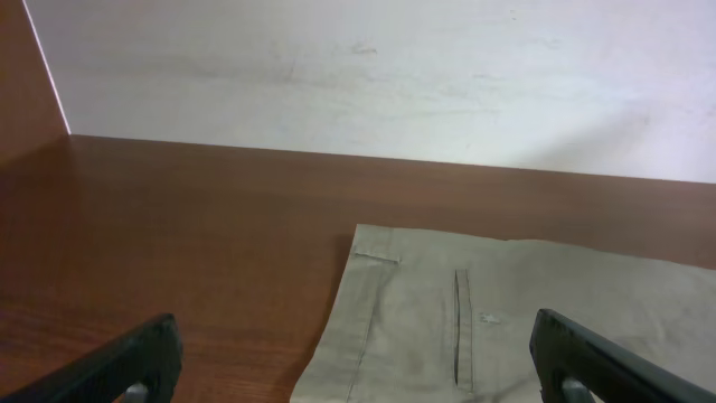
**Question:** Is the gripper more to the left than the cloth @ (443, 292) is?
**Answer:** yes

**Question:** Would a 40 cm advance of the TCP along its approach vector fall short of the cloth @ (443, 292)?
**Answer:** no

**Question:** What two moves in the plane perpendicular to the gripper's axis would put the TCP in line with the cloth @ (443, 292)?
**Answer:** 8.0 cm right, 15.8 cm down

